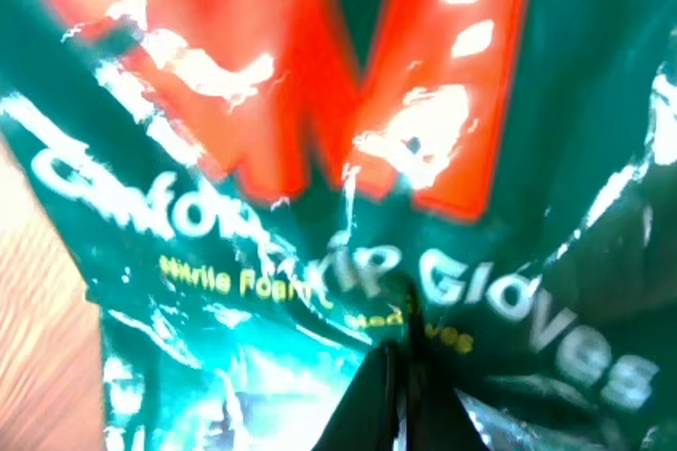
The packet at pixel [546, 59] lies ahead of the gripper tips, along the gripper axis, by 0.4 inches.
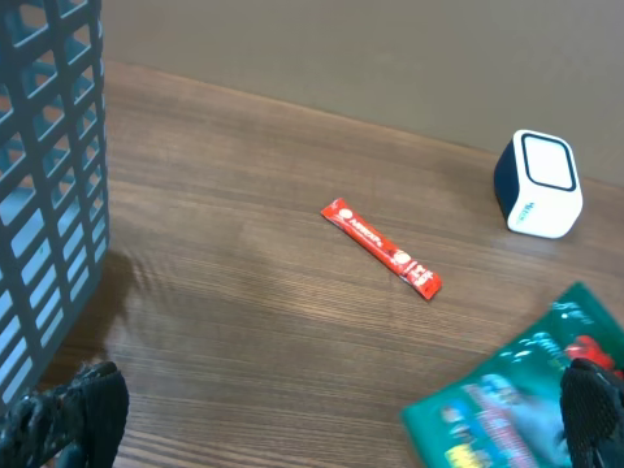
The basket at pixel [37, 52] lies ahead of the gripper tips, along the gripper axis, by 4.9 inches.
